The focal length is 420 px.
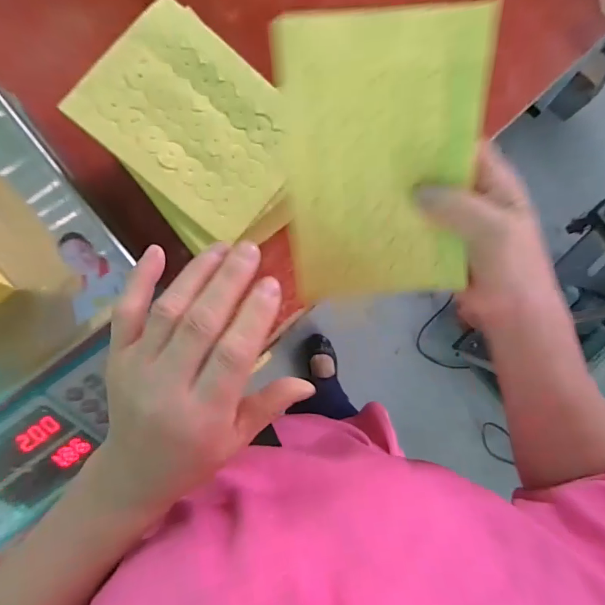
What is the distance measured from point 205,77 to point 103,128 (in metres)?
0.088

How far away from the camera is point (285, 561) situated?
21.0cm

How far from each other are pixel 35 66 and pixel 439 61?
1.472 feet

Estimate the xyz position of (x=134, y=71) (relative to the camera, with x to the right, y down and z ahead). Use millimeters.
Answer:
(-127, -175, 347)

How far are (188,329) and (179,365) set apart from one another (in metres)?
0.020

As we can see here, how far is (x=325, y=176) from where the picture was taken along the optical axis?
0.889ft

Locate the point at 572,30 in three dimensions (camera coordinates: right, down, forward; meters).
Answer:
(0.325, -0.324, 0.502)

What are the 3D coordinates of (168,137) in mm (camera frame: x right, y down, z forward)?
(-102, -127, 346)

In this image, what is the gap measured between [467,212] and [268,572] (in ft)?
0.780

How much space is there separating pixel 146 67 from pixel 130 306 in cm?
21.4

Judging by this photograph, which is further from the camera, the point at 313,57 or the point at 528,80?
the point at 528,80

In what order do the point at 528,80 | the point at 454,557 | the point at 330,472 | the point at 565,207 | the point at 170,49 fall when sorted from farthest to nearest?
the point at 565,207 → the point at 528,80 → the point at 170,49 → the point at 330,472 → the point at 454,557

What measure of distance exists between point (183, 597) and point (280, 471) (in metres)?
0.101

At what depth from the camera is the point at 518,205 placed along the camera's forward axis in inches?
10.16

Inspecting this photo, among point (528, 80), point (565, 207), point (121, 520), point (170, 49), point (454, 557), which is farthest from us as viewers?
point (565, 207)

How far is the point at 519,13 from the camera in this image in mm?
505

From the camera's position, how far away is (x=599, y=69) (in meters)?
1.260

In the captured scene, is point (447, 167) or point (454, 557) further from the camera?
point (447, 167)

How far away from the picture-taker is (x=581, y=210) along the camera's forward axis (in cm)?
126.4

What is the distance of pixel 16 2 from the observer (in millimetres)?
484

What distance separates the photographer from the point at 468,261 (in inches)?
10.79

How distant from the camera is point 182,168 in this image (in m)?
0.345

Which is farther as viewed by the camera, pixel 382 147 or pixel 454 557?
pixel 382 147
